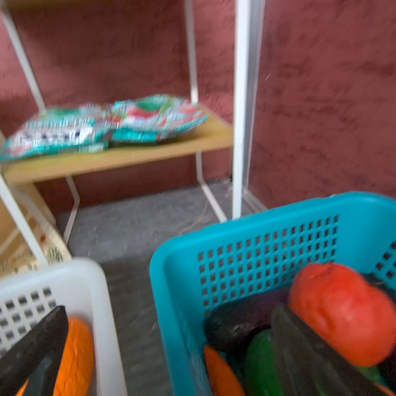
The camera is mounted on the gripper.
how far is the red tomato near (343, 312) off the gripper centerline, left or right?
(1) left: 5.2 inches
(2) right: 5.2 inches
2

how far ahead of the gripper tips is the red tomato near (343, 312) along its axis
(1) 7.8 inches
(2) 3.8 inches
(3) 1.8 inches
3

